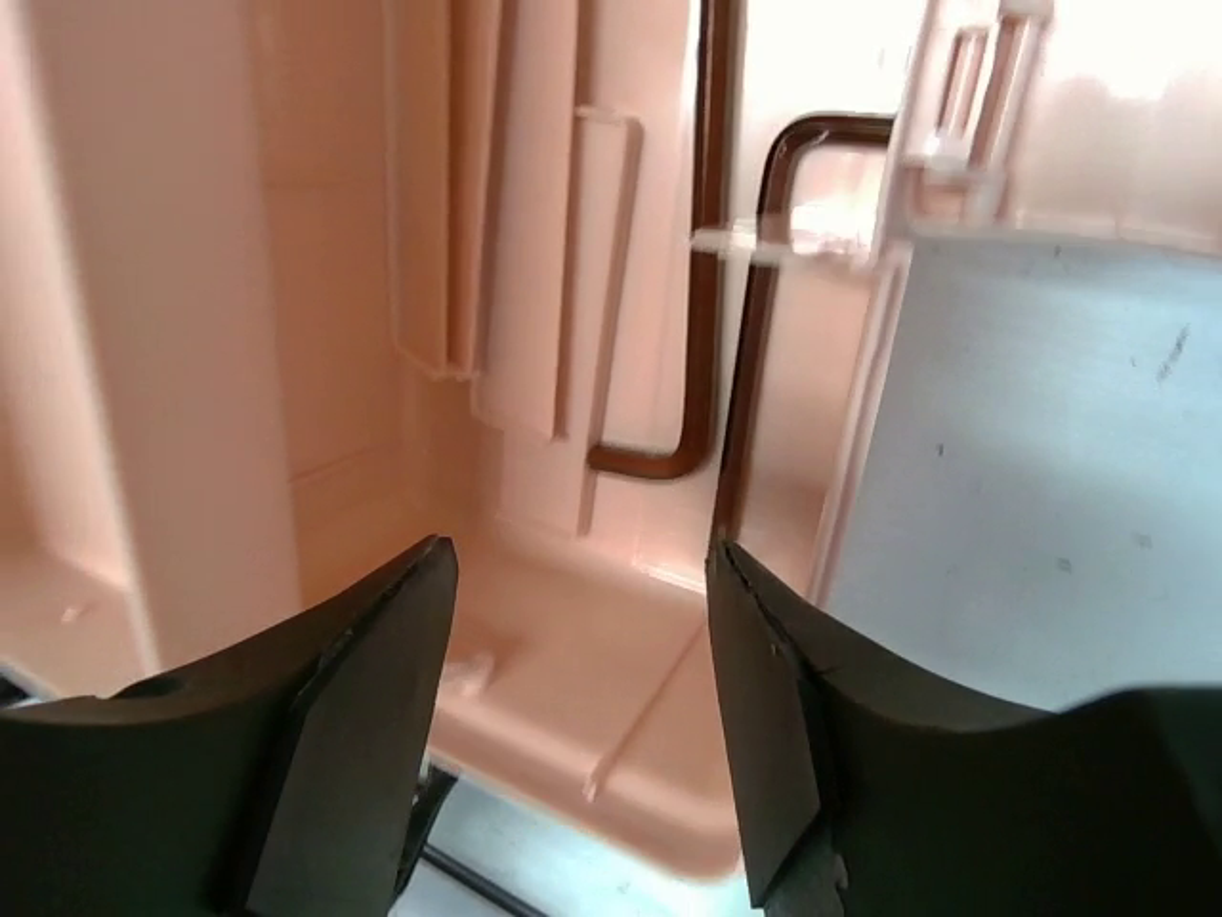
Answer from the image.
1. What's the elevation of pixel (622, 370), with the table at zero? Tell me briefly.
Pixel (622, 370) is 0.0 cm above the table.
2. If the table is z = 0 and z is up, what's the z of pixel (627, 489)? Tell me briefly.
Relative to the table, the height of pixel (627, 489) is 0.0 cm.
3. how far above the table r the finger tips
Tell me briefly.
To bring its tips level with the table, the hand must descend 12.8 cm.
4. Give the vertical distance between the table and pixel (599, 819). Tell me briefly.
Measured up from the table, pixel (599, 819) is at 10.4 cm.
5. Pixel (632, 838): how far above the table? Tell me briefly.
Measured up from the table, pixel (632, 838) is at 10.5 cm.
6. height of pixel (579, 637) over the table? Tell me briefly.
Pixel (579, 637) is 4.0 cm above the table.
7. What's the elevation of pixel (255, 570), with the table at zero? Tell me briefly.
Measured up from the table, pixel (255, 570) is at 13.0 cm.
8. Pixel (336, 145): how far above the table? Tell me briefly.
Pixel (336, 145) is 2.6 cm above the table.
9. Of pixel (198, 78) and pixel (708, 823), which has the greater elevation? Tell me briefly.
The one that's higher is pixel (198, 78).
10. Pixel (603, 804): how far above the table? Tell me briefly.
Pixel (603, 804) is 10.0 cm above the table.
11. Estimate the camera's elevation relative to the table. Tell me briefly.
The lens's height over the table is 24.6 cm.
